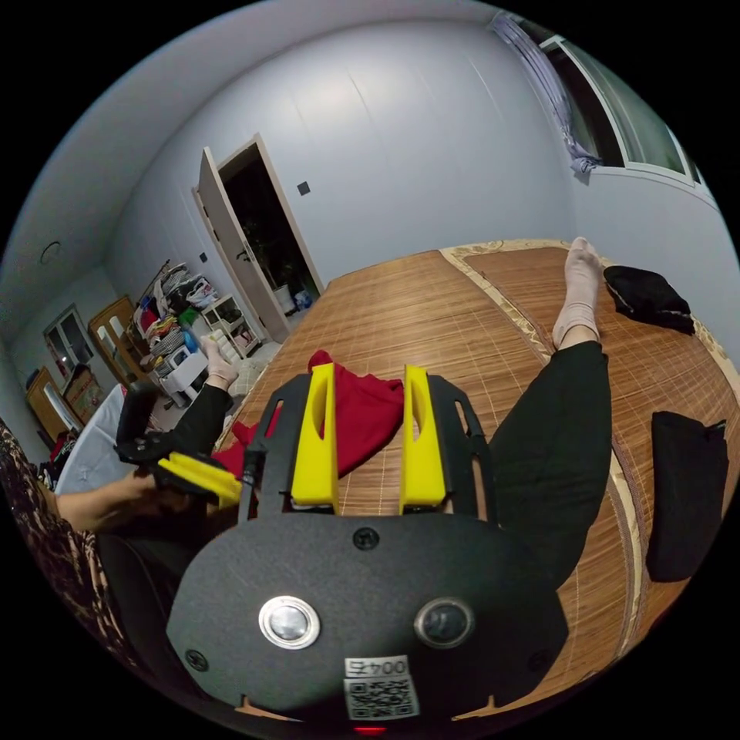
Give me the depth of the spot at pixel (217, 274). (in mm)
It's roughly 2503 millimetres from the lens.

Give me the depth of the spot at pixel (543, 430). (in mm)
It's roughly 217 millimetres from the lens.

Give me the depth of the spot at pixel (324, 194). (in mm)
It's roughly 1799 millimetres from the lens.

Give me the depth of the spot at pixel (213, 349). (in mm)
It's roughly 985 millimetres from the lens.

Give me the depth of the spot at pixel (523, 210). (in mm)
It's roughly 1454 millimetres from the lens.

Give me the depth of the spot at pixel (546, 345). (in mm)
It's roughly 451 millimetres from the lens.

